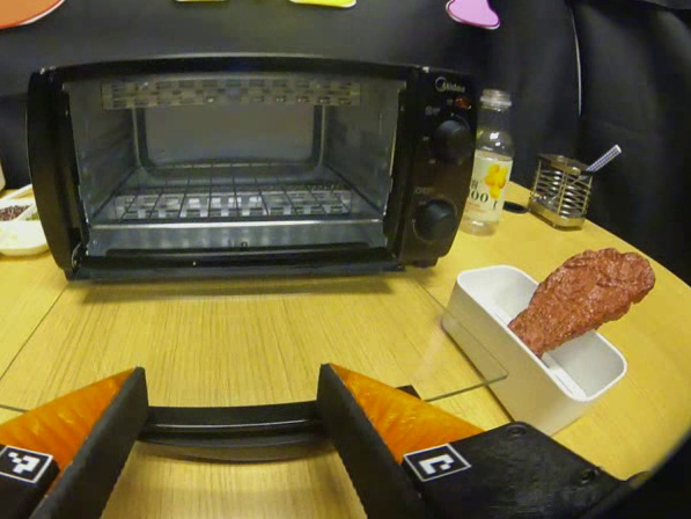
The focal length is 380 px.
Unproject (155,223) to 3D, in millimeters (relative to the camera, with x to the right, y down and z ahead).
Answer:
(-155, -33, 274)

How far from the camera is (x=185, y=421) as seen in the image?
0.141m

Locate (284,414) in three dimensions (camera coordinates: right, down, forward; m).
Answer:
(-0.024, 0.082, 0.159)

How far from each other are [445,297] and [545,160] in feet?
1.137

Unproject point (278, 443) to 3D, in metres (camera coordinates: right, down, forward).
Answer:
(-0.024, 0.096, 0.149)

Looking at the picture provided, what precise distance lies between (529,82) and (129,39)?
861 mm

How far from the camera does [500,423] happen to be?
0.191m

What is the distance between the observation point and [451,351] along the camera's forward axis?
0.248 m

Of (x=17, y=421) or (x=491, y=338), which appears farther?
(x=491, y=338)

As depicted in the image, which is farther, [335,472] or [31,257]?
[31,257]

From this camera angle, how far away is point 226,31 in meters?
0.463

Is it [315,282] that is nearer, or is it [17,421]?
[17,421]

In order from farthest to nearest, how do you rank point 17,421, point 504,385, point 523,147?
1. point 523,147
2. point 504,385
3. point 17,421

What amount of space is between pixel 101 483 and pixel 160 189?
1.107 feet

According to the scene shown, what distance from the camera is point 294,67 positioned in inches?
8.07

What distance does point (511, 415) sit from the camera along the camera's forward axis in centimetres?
19.4

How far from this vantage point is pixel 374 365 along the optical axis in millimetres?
229

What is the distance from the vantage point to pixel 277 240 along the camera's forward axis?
0.988ft

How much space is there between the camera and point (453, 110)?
249 millimetres

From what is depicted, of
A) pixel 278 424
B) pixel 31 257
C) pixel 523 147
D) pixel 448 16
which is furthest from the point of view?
pixel 523 147

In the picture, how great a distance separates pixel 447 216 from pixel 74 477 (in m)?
0.291

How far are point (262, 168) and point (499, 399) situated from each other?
0.382 m

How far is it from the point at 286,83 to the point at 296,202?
14.7 cm
